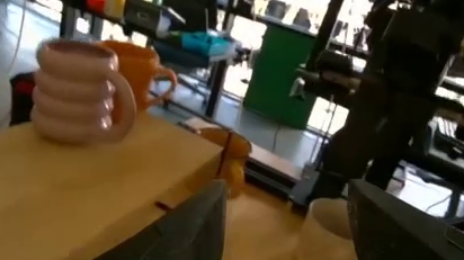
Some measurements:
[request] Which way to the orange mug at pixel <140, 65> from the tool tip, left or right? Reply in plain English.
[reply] For alignment with the orange mug at pixel <140, 65>, the direction of travel is left.
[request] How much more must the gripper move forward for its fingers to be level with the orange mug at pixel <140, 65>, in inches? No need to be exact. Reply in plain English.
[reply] The forward offset of the orange mug at pixel <140, 65> from the gripper's fingertips along the approach axis is 15 in.
